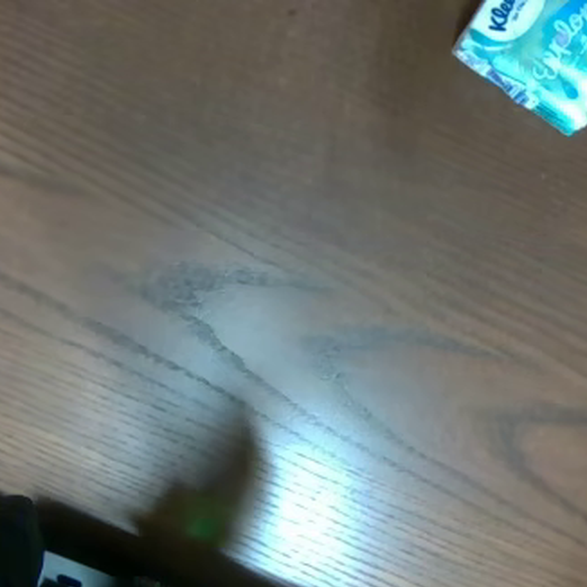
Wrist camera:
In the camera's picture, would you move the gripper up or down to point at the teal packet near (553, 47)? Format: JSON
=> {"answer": "up"}
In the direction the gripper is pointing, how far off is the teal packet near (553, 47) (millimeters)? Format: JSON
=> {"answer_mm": 226}
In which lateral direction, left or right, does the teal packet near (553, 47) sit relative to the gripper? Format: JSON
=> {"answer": "right"}
